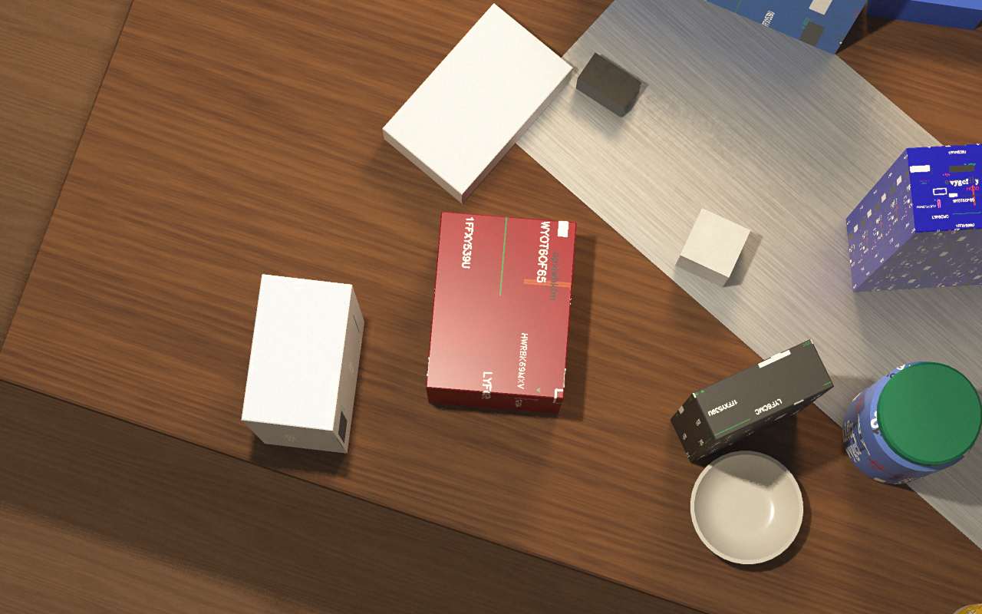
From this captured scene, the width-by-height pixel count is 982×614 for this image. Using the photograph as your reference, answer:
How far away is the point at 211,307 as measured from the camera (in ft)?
4.920

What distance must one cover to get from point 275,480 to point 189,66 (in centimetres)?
80.7

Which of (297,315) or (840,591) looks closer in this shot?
(297,315)

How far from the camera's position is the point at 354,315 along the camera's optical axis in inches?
54.91

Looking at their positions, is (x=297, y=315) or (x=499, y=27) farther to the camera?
(x=499, y=27)

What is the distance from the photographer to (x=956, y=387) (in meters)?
1.360

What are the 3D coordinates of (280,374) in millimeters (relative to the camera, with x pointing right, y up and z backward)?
(-147, -47, -1335)

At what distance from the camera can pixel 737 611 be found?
146.2cm

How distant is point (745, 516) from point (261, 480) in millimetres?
897

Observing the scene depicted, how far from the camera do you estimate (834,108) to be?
1.532 metres

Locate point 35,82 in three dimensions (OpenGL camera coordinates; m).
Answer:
(-0.551, 0.272, -2.321)

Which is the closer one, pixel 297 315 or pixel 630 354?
pixel 297 315

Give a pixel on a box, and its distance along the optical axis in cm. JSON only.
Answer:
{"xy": [304, 364], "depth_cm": 133.6}

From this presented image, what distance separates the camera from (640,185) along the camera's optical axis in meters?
1.519

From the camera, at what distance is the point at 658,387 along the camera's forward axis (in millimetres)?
1492

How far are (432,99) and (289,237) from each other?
0.156 metres

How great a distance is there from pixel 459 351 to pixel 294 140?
9.54 inches

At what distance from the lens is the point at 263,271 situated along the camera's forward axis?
150.5cm
